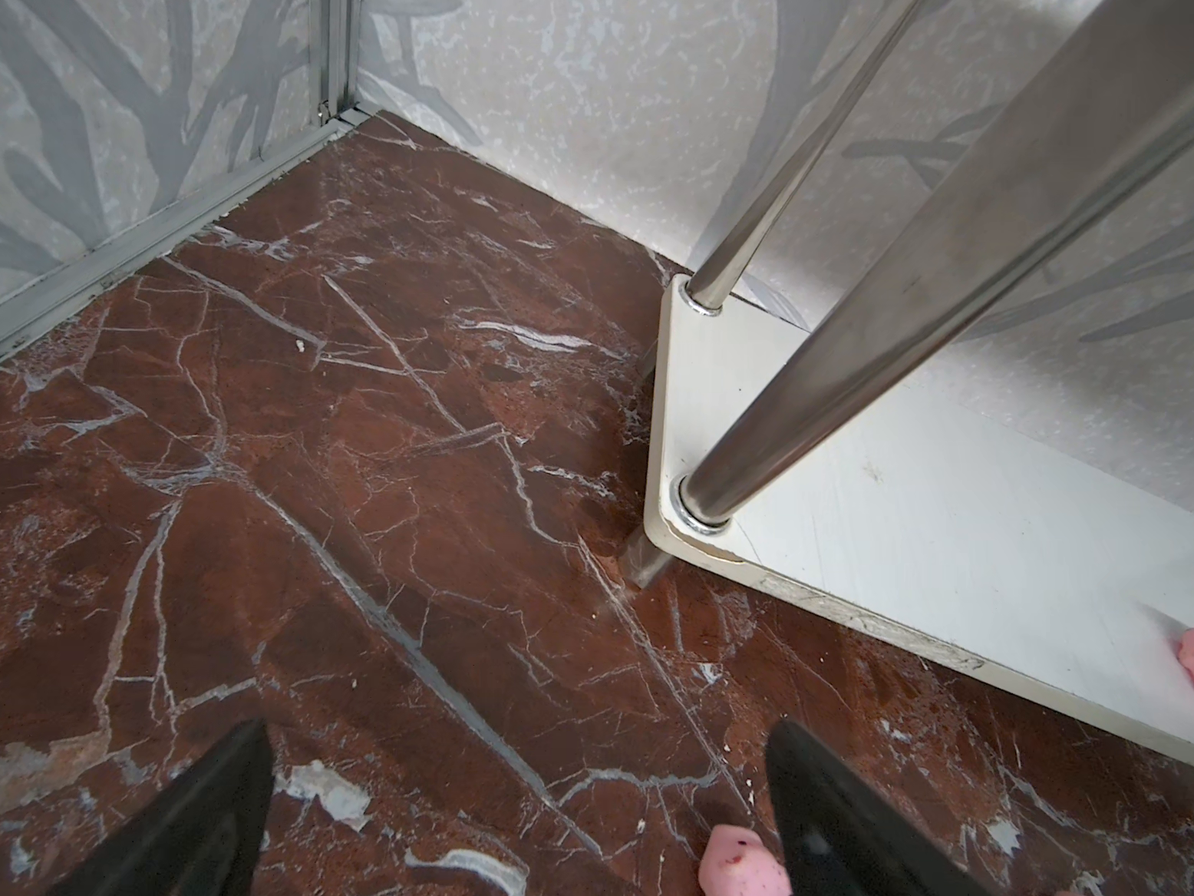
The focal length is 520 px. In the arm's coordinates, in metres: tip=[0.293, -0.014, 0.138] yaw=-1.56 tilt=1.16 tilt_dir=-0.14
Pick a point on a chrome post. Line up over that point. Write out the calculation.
Chrome post: pixel (1122, 55)
Where the gripper would land: (403, 830)
Offset right in the picture: about 0.088 m
Offset up in the picture: about 0.100 m
Picture right, in the arm's axes = (cos(yaw), sin(yaw)) = (cos(-1.56), sin(-1.56)) = (0.011, -1.000)
Picture up, in the arm's axes = (-sin(yaw), cos(yaw)) = (1.000, 0.011)
Move = offset right * picture right + offset up * picture up = 0.088 * (0.011, -1.000) + 0.100 * (1.000, 0.011) = (0.101, -0.087) m
Target = tip + move = (0.293, -0.014) + (0.101, -0.087) = (0.394, -0.101) m
Distance to move = sqrt(0.101^2 + (-0.087)^2) = 0.133 m
Lined up before moving (within 0.02 m)? 0.133 >= 0.02, so no
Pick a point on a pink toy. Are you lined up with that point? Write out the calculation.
Pink toy: pixel (743, 877)
Where the gripper would land: (403, 830)
Offset right in the picture: about 0.127 m
Offset up in the picture: about -0.014 m
Picture right, in the arm's axes = (cos(yaw), sin(yaw)) = (cos(-1.56), sin(-1.56)) = (0.011, -1.000)
Picture up, in the arm's axes = (-sin(yaw), cos(yaw)) = (1.000, 0.011)
Move = offset right * picture right + offset up * picture up = 0.127 * (0.011, -1.000) + (-0.014) * (1.000, 0.011) = (-0.013, -0.127) m
Target = tip + move = (0.293, -0.014) + (-0.013, -0.127) = (0.280, -0.141) m
Distance to move = sqrt((-0.013)^2 + (-0.127)^2) = 0.128 m
Lined up (within 0.02 m)? 0.128 >= 0.02, so no
